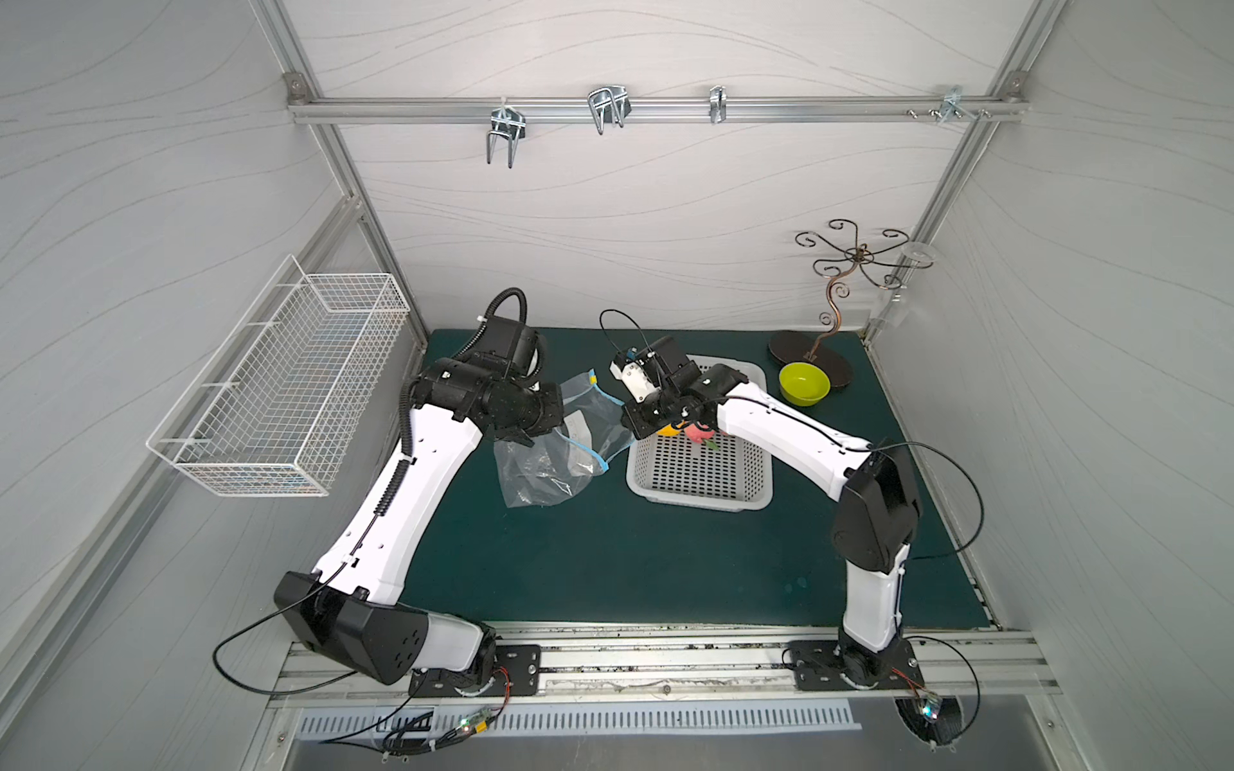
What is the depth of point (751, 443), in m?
0.60
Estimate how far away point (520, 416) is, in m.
0.60
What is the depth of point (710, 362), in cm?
105.7
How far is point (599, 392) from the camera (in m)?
0.81
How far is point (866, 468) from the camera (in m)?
0.52
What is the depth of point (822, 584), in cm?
83.6
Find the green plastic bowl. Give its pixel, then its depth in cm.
(804, 384), 111.8 cm
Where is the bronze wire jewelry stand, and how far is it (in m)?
(786, 348), 1.191 m
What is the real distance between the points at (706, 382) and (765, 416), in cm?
9.3
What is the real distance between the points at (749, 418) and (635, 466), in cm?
35.6
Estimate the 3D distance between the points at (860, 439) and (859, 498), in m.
0.09
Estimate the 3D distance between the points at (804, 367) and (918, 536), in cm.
61.4
